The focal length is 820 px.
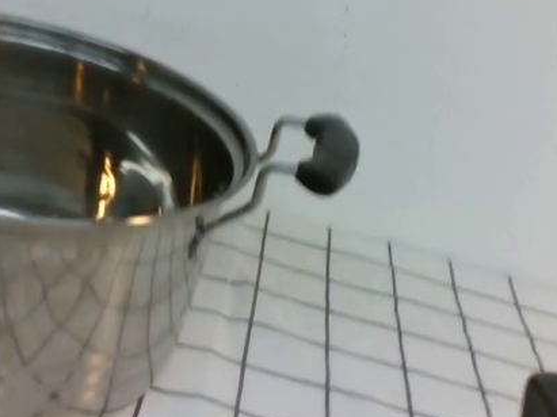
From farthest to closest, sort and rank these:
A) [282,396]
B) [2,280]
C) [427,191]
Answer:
[427,191] → [282,396] → [2,280]

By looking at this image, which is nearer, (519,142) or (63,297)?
(63,297)

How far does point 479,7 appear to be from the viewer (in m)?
0.525

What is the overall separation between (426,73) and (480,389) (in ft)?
0.673

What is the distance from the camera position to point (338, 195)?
595 mm

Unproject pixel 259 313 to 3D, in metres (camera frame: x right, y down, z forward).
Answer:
(-0.011, 0.063, 0.494)

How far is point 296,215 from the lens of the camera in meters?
0.605

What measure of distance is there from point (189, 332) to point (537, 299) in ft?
0.920

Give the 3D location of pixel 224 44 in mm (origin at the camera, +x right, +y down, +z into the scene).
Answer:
(-36, -109, 546)

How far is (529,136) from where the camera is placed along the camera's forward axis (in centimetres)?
56.7

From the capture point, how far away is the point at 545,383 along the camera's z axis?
11.1 centimetres

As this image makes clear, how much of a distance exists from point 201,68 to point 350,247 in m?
0.166

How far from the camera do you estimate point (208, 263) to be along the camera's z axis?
0.522 m

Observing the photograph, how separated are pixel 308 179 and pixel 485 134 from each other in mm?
283

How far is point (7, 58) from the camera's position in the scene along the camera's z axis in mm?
463

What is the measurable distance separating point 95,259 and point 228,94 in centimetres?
27.5

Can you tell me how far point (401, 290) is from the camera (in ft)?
1.850

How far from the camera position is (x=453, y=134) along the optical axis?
569 mm

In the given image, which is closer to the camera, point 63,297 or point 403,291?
point 63,297

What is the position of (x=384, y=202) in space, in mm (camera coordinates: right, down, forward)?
(76, -4, 597)

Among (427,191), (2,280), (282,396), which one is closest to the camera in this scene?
(2,280)

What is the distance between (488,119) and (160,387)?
29.3 cm

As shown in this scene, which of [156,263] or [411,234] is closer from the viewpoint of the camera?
[156,263]
